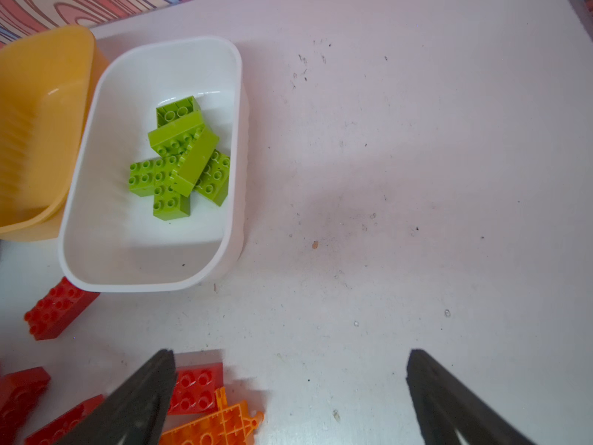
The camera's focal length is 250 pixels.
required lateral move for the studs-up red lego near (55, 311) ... left
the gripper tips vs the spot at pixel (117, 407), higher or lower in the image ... higher
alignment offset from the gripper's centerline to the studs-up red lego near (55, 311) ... 23.7 centimetres to the left, then 10.7 centimetres down
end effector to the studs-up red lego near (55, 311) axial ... 13.2 centimetres
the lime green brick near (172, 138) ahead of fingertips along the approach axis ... 22.3 centimetres
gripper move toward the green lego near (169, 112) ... 13.5 centimetres to the left, then 6.3 centimetres up, then 25.6 centimetres forward
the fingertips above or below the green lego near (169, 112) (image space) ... below
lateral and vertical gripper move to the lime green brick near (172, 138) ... 12.3 centimetres to the left, then 4.0 centimetres up
